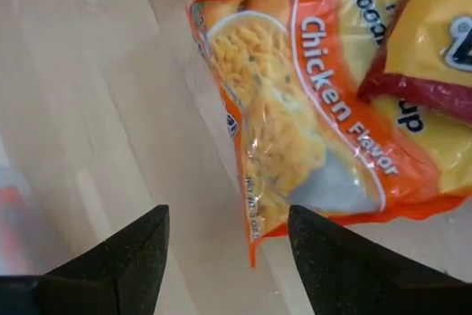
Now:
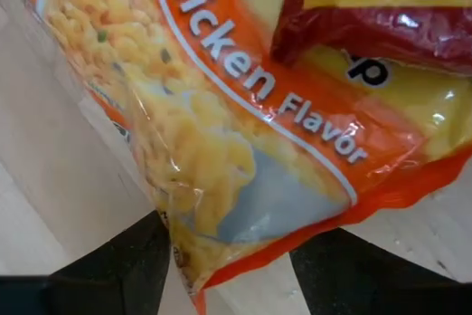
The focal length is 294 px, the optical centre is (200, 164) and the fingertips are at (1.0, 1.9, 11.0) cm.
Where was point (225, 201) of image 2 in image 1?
[301, 175]
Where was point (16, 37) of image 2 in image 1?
[162, 43]
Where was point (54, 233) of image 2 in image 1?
[148, 187]
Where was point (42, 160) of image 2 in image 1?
[156, 131]
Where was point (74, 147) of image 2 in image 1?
[183, 129]
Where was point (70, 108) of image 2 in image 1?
[188, 102]
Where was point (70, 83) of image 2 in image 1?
[194, 83]
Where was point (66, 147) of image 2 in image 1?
[177, 127]
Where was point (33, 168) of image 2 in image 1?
[147, 135]
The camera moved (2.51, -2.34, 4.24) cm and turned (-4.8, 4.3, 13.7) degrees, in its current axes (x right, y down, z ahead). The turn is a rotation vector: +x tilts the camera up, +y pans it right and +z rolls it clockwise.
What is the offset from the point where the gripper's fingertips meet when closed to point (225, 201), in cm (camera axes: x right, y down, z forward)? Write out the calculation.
Same point in image 1: (301, 175)
Lens distortion: small
Corrected for the turn = (301, 175) rotated by (4.8, -4.3, -13.7) degrees = (274, 129)
Shift in y = 129 − 201 = -72 px
Pixels from centre = 129 − 164 = -35 px
Depth = (focal length × move down − pixels from centre × move ahead) ÷ shift = (294 × (-2.34) − (-35) × 4.24) ÷ (-72) = (-687.96 − (-148.4)) ÷ (-72) = -539.56 ÷ (-72) = 7.5 cm
Right of the camera = (x − centre x) × depth ÷ focal length = (225 − 200) × 7.5 ÷ 294 = 0.6 cm
Down from the camera = (y − centre y) × depth ÷ focal length = (201 − 164) × 7.5 ÷ 294 = 0.9 cm
From the fingertips = (right, down, depth) − fingertips = (0.6, 0.9, 7.5) − (1.0, 1.9, 11.0) = (-0.4, -1.0, -3.5) cm
If I closed now, would that point be between the fingertips? no
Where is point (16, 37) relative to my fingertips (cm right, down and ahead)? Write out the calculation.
Same point in image 1: (162, 43)
Lens distortion: small
Corrected for the turn = (162, 43) rotated by (4.8, -4.3, -13.7) degrees = (105, 27)
Shift in x = 105 − 16 = 89 px
Pixels from centre = 105 − 200 = -95 px
Depth = (focal length × move right − pixels from centre × move ahead) ÷ shift = (294 × 2.51 − (-95) × 4.24) ÷ 89 = (737.94 − (-402.8)) ÷ 89 = 1140.74 ÷ 89 = 12.8 cm
Right of the camera = (x − centre x) × depth ÷ focal length = (16 − 200) × 12.8 ÷ 294 = -8.0 cm
Down from the camera = (y − centre y) × depth ÷ focal length = (37 − 164) × 12.8 ÷ 294 = -5.5 cm
From the fingertips = (right, down, depth) − fingertips = (-8.0, -5.5, 12.8) − (1.0, 1.9, 11.0) = (-9.0, -7.4, 1.8) cm
If I closed now, would that point be between the fingertips? no
